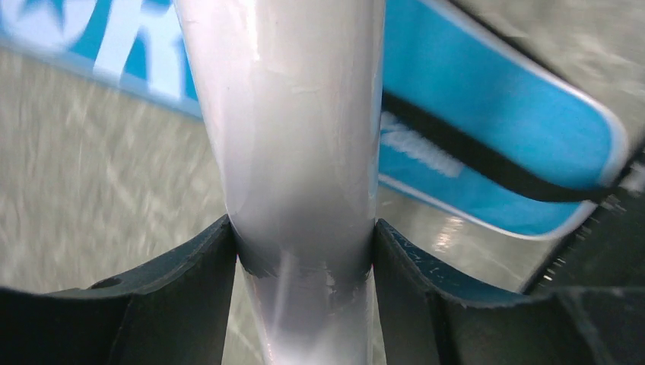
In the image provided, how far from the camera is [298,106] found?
0.297ft

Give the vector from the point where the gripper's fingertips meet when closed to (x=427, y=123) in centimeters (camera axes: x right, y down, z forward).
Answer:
(7.8, -5.9, 7.4)

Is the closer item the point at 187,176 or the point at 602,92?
the point at 602,92

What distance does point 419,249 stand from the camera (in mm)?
104

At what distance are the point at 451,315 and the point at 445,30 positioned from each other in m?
0.214

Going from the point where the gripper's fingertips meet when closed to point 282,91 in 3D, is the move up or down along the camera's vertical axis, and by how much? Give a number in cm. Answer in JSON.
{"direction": "up", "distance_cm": 4.3}

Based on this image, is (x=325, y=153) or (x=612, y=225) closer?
(x=325, y=153)

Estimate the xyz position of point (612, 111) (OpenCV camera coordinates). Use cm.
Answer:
(19.8, -5.0, 22.1)

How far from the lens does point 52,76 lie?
29.8 cm

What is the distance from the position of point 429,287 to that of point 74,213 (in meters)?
0.355

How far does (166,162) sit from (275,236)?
0.219 metres

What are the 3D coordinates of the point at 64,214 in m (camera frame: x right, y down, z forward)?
(-0.251, 0.029, 0.316)

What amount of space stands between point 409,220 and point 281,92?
192 mm

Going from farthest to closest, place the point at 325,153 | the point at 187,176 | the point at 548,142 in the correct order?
1. the point at 187,176
2. the point at 548,142
3. the point at 325,153

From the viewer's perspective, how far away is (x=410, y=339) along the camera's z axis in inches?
3.44

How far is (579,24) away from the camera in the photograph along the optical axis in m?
0.217

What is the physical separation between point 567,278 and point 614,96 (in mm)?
132

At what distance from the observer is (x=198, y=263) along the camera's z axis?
95 millimetres

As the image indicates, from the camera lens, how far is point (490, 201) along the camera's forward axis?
8.77 inches

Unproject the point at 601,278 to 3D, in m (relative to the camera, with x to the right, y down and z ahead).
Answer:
(0.202, 0.068, 0.235)

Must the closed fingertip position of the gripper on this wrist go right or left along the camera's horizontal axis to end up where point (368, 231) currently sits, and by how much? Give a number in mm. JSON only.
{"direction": "right", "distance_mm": 24}

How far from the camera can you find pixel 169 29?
25.9 centimetres

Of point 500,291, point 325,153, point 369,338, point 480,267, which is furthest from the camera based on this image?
point 480,267

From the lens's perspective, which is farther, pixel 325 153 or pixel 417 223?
pixel 417 223

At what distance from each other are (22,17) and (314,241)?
34.5cm

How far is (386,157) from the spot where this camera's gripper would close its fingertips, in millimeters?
106

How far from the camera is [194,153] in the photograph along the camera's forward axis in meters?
0.282
